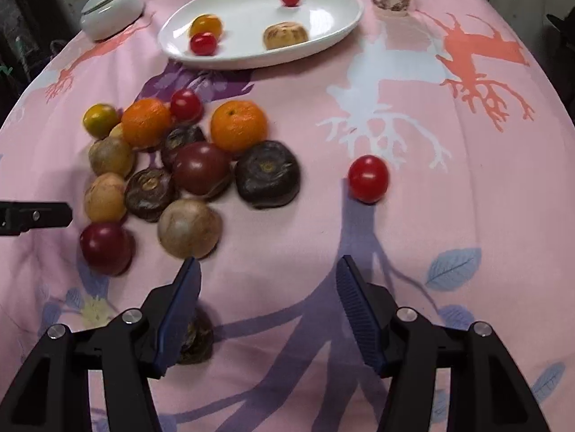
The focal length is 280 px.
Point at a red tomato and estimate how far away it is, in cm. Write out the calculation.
Location: (366, 172)
Endpoints: (368, 155), (368, 203)
Span in pixels = 203 − 155 = 48 px
Physical span ≈ 3.1 cm
Distance from the camera = focal length × physical span / span in pixels = 280 × 3.1 / 48 = 18.1 cm
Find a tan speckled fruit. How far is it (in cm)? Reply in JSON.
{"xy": [105, 195], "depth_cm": 17.9}
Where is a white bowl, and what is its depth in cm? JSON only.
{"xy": [110, 10], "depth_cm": 37.0}
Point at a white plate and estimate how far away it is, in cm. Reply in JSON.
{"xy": [247, 6], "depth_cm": 34.4}
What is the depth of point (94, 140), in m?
0.26
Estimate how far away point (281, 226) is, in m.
0.18
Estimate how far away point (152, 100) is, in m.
0.22
